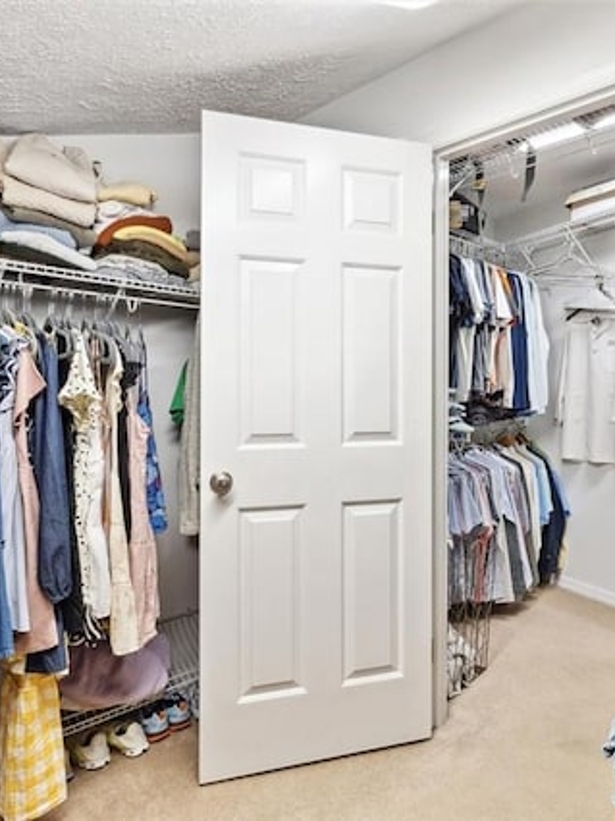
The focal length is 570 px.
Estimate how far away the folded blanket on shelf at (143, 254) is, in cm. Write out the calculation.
Edges: (95, 254), (189, 275)
Actual size ≈ 33.6 cm
Apparent size = √((189 − 95)² + (275 − 254)²) = 96 px
Distance from the camera = focal length × actual size / apparent size = 570 × 33.6 / 96 = 199.5 cm
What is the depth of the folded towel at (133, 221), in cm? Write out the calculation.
Edges: (96, 237), (172, 222)
Actual size ≈ 26.9 cm
Apparent size = √((172 − 96)² + (237 − 222)²) = 77 px
Distance from the camera = focal length × actual size / apparent size = 570 × 26.9 / 77 = 199.1 cm
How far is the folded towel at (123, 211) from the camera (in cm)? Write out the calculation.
Edges: (96, 221), (157, 212)
Actual size ≈ 21.5 cm
Apparent size = √((157 − 96)² + (221 − 212)²) = 62 px
Distance from the camera = focal length × actual size / apparent size = 570 × 21.5 / 62 = 197.7 cm
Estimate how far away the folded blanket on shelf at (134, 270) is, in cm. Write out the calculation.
Edges: (95, 261), (183, 279)
Actual size ≈ 30.5 cm
Apparent size = √((183 − 95)² + (279 − 261)²) = 90 px
Distance from the camera = focal length × actual size / apparent size = 570 × 30.5 / 90 = 193.2 cm
